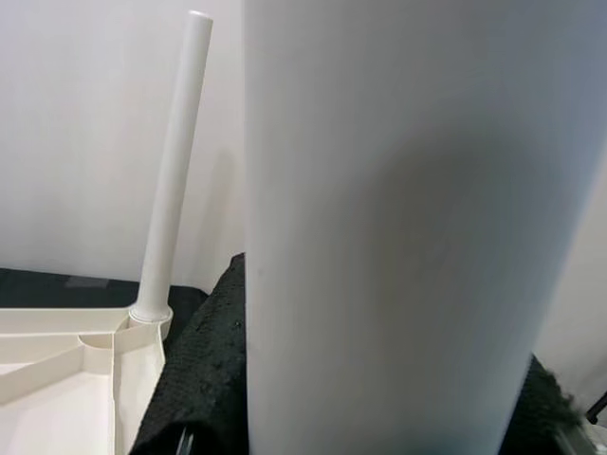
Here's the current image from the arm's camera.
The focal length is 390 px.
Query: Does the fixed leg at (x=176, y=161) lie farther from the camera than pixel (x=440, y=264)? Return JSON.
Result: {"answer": true}
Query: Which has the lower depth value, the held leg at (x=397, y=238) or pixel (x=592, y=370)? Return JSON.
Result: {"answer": "held leg at (x=397, y=238)"}
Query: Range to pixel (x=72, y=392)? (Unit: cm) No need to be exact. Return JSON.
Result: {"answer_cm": 38}
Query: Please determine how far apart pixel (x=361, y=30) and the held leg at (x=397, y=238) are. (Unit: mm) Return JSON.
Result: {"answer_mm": 25}
